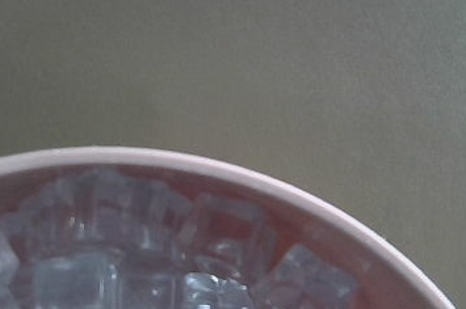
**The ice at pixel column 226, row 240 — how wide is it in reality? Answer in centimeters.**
2.8

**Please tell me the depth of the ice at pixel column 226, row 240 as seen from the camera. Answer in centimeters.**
18.0

